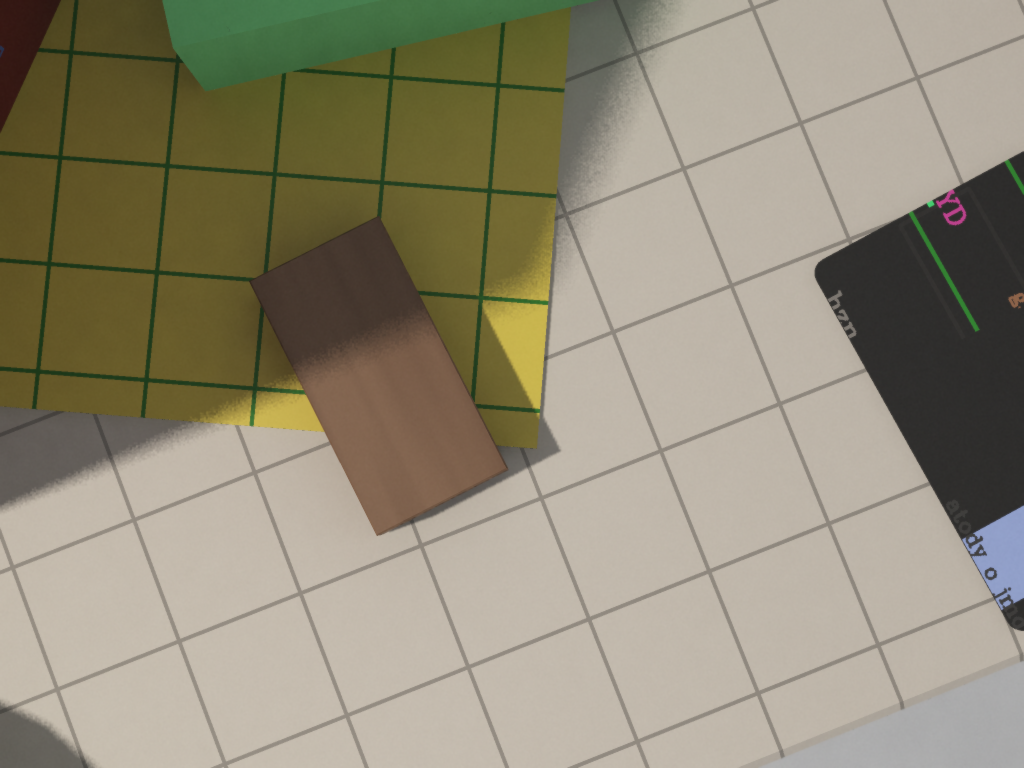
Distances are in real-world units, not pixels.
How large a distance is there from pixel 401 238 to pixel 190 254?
0.143ft

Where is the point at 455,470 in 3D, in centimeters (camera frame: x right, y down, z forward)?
(-1.1, 1.7, 28.6)

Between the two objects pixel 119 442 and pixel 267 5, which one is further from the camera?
pixel 119 442

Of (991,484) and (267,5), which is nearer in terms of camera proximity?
(267,5)

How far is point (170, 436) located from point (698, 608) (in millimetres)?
114

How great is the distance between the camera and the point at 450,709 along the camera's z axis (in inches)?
11.74

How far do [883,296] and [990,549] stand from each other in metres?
0.056

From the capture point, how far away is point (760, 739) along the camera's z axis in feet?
0.977

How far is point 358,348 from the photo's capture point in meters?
0.288

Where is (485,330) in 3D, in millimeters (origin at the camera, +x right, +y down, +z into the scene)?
(-5, -11, 303)

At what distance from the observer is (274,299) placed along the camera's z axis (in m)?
0.289

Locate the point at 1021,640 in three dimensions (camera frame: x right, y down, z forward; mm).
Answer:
(103, 52, 299)

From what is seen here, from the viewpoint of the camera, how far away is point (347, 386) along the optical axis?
288mm

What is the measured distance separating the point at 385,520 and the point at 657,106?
10.3 cm

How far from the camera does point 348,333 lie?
288 millimetres

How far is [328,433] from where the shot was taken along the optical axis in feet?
0.941

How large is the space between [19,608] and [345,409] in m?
0.080

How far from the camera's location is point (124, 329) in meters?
0.303

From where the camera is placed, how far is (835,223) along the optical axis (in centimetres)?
30.6

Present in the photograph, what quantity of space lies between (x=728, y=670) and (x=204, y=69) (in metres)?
0.160
